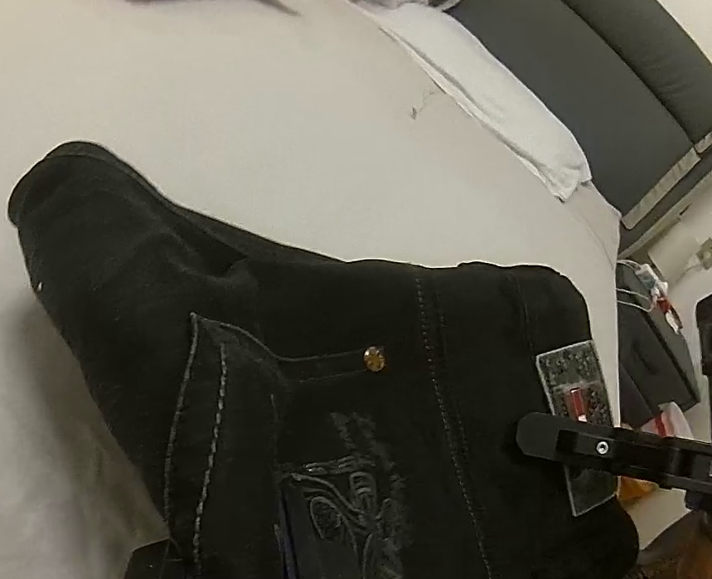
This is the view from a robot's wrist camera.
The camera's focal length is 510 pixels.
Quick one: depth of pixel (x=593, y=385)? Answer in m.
Its depth is about 0.242 meters.
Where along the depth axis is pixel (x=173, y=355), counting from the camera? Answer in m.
It's roughly 0.106 meters from the lens.
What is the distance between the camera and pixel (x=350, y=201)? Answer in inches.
Estimated at 16.6 inches.
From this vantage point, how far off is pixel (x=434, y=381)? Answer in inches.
9.2 inches from the camera.
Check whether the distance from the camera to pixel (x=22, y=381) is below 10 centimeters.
No.
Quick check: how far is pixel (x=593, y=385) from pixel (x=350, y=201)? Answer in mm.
Around 250 millimeters, point to point.
